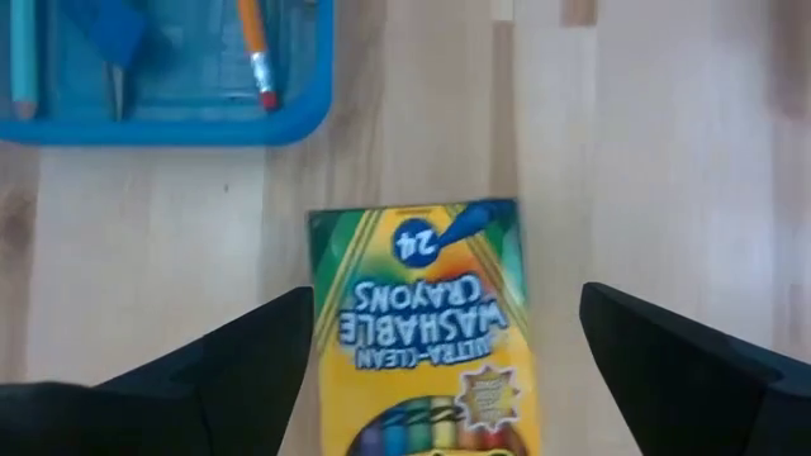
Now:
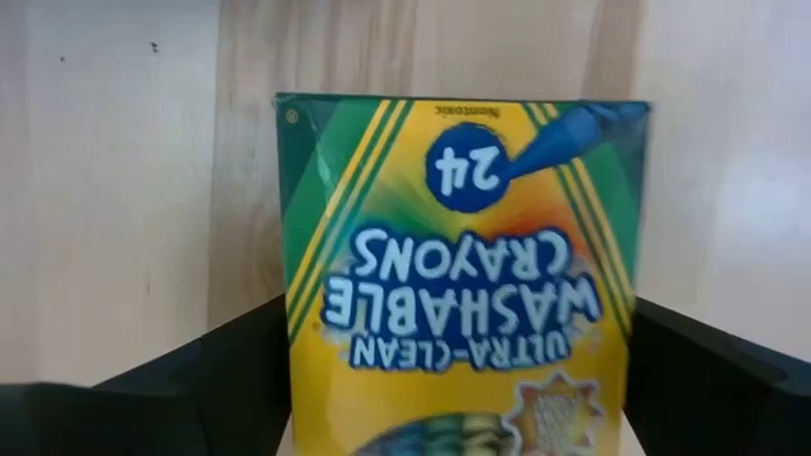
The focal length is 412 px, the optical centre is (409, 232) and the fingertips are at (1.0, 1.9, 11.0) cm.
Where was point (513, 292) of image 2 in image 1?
[451, 314]
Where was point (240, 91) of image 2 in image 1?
[276, 210]
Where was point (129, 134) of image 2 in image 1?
[209, 238]
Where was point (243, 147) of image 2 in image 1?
[281, 243]
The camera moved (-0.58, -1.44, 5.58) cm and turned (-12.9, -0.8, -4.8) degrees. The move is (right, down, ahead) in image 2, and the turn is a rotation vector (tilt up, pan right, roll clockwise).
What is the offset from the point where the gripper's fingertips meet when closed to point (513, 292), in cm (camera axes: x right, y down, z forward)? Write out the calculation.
In image 1: (451, 314)
Lens distortion: small
With the camera's turn undone = (451, 314) rotated by (12.9, 0.8, 4.8) degrees = (453, 224)
Parallax in y = 224 - 292 = -68 px
Pixels from centre = 224 - 232 = -8 px
Depth = (focal length * move down - pixels from centre * move ahead) / parallax = (412 * (-1.44) - (-8) * 5.58) / (-68) = (-593.28 - (-44.64)) / (-68) = -548.64 / (-68) = 8.1 cm
Right of the camera = (x - centre x) * depth / focal length = (513 - 409) * 8.1 / 412 = 2.0 cm
Down from the camera = (y - centre y) * depth / focal length = (292 - 232) * 8.1 / 412 = 1.2 cm
Offset = (right, down, depth) - fingertips = (2.0, 1.2, 8.1) - (1.0, 1.9, 11.0) = (1.0, -0.7, -2.9) cm
Between the fingers? maybe
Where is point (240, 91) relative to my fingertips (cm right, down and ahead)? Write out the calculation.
In image 1: (276, 210)
Lens distortion: small
With the camera's turn undone = (276, 210) rotated by (12.9, 0.8, 4.8) degrees = (283, 103)
Parallax in x = 283 - 240 = 43 px
Pixels from centre = 283 - 409 = -126 px
Depth = (focal length * move right - pixels from centre * move ahead) / parallax = (412 * (-0.58) - (-126) * 5.58) / 43 = (-238.96 - (-703.08)) / 43 = 464.12 / 43 = 10.8 cm
Right of the camera = (x - centre x) * depth / focal length = (240 - 409) * 10.8 / 412 = -4.4 cm
Down from the camera = (y - centre y) * depth / focal length = (91 - 232) * 10.8 / 412 = -3.7 cm
Offset = (right, down, depth) - fingertips = (-4.4, -3.7, 10.8) - (1.0, 1.9, 11.0) = (-5.4, -5.6, -0.2) cm
Between the fingers? no
